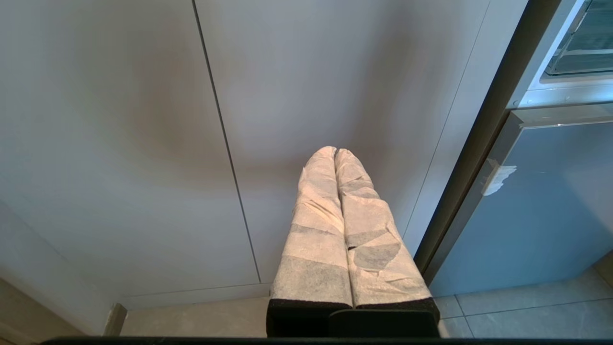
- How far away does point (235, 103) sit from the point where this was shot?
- 56.1 cm.
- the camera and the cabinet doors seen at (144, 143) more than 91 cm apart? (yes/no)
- No.
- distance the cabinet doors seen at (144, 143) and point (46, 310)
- 56.8 cm.
